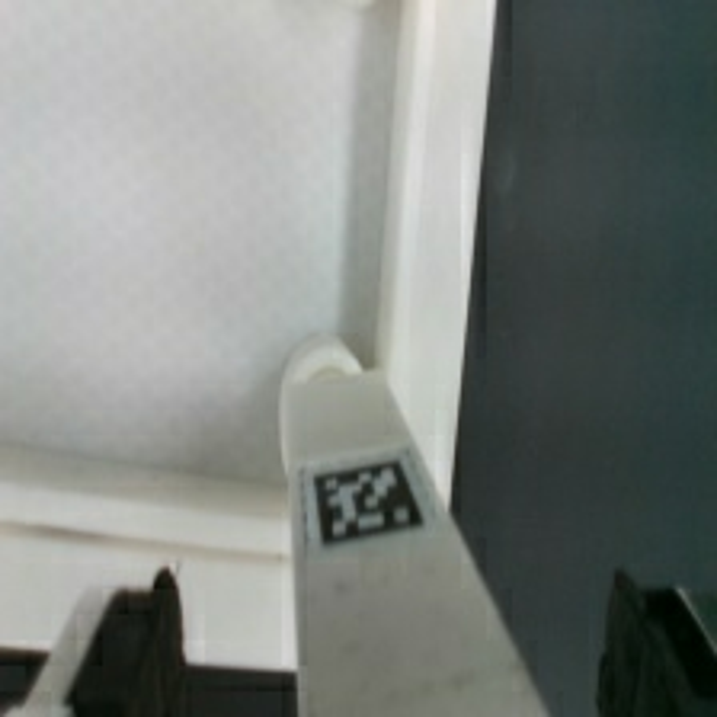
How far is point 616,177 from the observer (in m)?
0.218

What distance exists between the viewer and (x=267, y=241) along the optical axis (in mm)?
190

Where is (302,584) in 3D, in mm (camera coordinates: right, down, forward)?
(-11, 23, 90)

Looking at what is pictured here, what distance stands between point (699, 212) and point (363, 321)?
6.15 inches

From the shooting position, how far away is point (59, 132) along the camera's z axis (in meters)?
0.174

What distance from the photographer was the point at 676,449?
23.5cm

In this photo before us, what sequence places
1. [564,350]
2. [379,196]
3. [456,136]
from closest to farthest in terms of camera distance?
[456,136] → [379,196] → [564,350]

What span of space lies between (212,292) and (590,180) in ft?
0.518

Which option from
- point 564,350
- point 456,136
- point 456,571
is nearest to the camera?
point 456,571

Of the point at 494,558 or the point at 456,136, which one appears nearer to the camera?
the point at 456,136

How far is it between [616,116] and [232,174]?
0.160 m

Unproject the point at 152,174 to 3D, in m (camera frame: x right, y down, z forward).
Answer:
(-0.075, -0.036, 0.180)

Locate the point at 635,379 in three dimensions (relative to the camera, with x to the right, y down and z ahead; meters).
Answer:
(0.122, 0.007, 0.228)

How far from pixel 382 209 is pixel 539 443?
0.297 ft

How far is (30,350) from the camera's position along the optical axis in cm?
17.7

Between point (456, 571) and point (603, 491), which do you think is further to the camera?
point (603, 491)

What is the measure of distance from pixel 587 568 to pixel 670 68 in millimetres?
128

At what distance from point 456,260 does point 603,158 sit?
8.5 centimetres

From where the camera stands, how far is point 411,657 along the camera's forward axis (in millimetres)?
76

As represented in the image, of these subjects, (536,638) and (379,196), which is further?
(536,638)

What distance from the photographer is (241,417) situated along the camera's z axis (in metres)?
0.193

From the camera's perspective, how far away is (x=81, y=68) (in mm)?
174

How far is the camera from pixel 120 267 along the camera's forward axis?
0.181 meters
